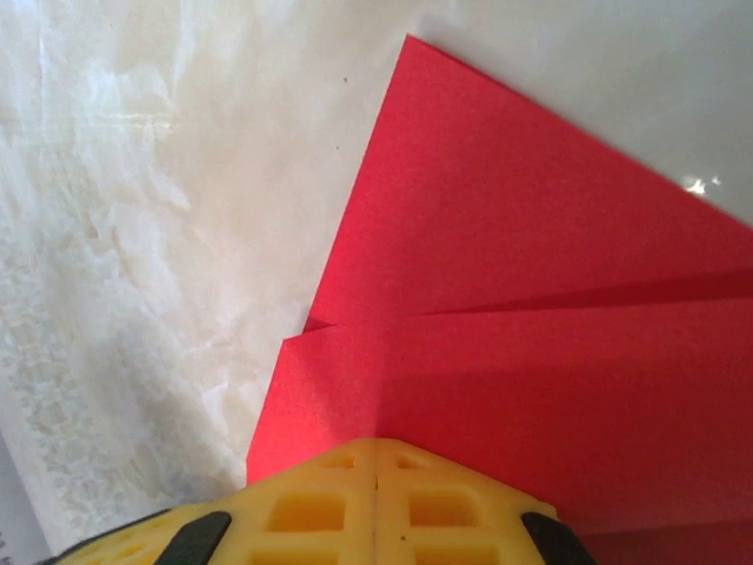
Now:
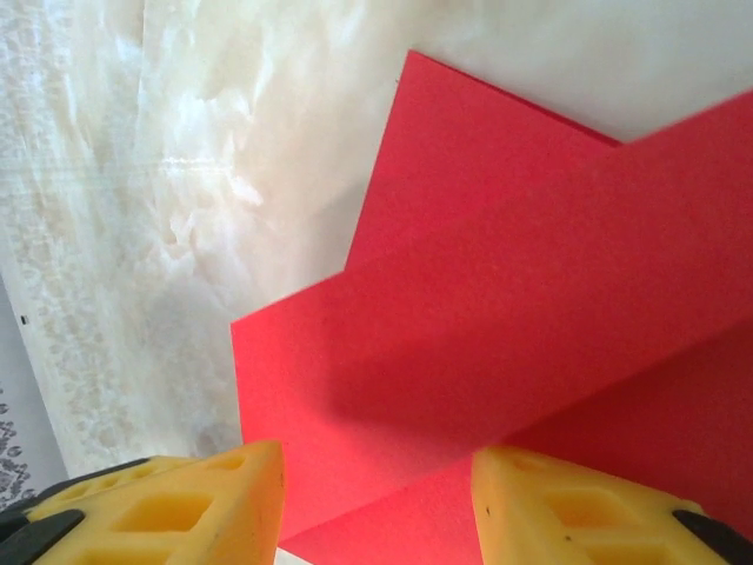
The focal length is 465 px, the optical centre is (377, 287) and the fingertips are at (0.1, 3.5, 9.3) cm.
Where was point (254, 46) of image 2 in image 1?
[170, 12]
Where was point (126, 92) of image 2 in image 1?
[26, 50]
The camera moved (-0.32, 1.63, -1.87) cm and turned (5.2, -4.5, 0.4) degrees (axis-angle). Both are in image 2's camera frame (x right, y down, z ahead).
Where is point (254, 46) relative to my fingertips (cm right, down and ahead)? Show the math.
Match in image 1: (170, 12)
Lens distortion: small
With the camera's turn undone = (170, 12) rotated by (-5.2, 4.5, -0.4) degrees = (219, 75)
Parallax in x = 219 - 254 = -35 px
Pixels from centre = 219 - 377 = -158 px
Depth = (focal length × move right - pixels from centre × move ahead) / parallax = (465 × (-0.32) - (-158) × (-1.87)) / (-35) = (-148.8 - 295.46) / (-35) = -444.26 / (-35) = 12.7 cm
Right of the camera = (x - centre x) × depth / focal length = (254 - 377) × 12.7 / 465 = -3.4 cm
Down from the camera = (y - centre y) × depth / focal length = (46 - 287) × 12.7 / 465 = -6.6 cm
Offset = (right, down, depth) - fingertips = (-3.4, -6.6, 12.7) - (0.1, 3.5, 9.3) = (-3.5, -10.1, 3.4) cm
Would closing now pinch that exact spot? no
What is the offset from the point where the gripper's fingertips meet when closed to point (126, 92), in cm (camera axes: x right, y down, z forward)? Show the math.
Match in image 1: (26, 50)
Lens distortion: small
With the camera's turn undone = (26, 50) rotated by (-5.2, 4.5, -0.4) degrees = (91, 114)
Parallax in x = 91 - 126 = -35 px
Pixels from centre = 91 - 377 = -286 px
Depth = (focal length × move right - pixels from centre × move ahead) / parallax = (465 × (-0.32) - (-286) × (-1.87)) / (-35) = (-148.8 - 534.82) / (-35) = -683.62 / (-35) = 19.5 cm
Right of the camera ≈ -10.7 cm
Down from the camera ≈ -8.3 cm
Offset = (right, down, depth) - fingertips = (-10.7, -8.3, 19.5) - (0.1, 3.5, 9.3) = (-10.8, -11.8, 10.2) cm
Would closing now pinch that exact spot? no
